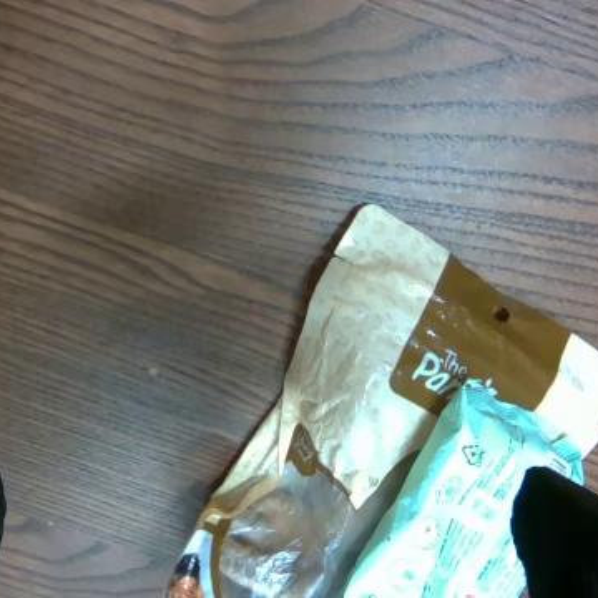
Would a 5.4 cm advance of the gripper push its fingertips past the spot where they're even with the shiny crinkled plastic wrapper at (412, 331)?
A. No
B. Yes
-> A.
Should the robot move its gripper left or right to line up with the teal packet at (439, 550)?
A. right
B. left
-> A.
gripper goes 10 cm forward, fingertips past the teal packet at (439, 550)?
A. Yes
B. No
-> A.
If you had to move the shiny crinkled plastic wrapper at (412, 331) by hand to line it up with the gripper, which sideways direction in the image would you move it?
A. right
B. left
-> B.
On the screen, to get to the shiny crinkled plastic wrapper at (412, 331), which vertical direction does the teal packet at (439, 550) need to take?
A. down
B. up
-> B.
